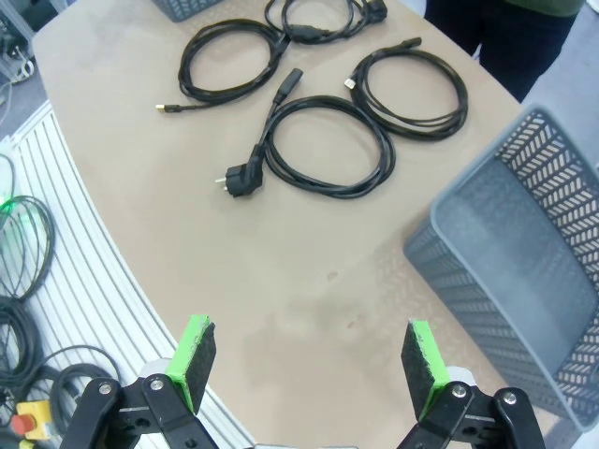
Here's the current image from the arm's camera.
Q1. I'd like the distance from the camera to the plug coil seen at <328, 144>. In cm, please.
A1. 42

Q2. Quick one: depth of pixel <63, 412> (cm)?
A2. 46

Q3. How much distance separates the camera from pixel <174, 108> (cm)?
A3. 43

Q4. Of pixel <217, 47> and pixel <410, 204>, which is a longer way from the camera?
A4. pixel <217, 47>

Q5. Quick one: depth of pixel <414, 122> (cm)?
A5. 40

